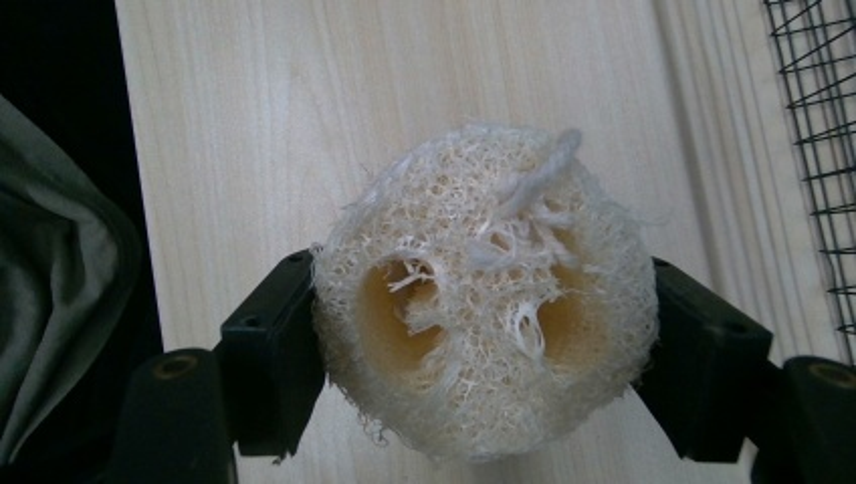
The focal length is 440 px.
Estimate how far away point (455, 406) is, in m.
0.068
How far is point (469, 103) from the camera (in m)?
0.168
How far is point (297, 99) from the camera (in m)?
0.173
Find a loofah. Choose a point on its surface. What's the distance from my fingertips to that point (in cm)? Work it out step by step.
Where the fingertips would meet: pixel (462, 267), depth ≈ 11.2 cm
Loofah: pixel (485, 307), depth ≈ 6.7 cm
Forward = object depth - fingertip depth = 6.7 - 11.2 = -4.5 cm
Right of the fingertips ≈ 0.0 cm
Down from the fingertips ≈ 0.3 cm
Straight-line distance = sqrt(forward^2 + right^2 + down^2) = sqrt((-4.5)^2 + 0.0^2 + 0.3^2) = 4.5 cm
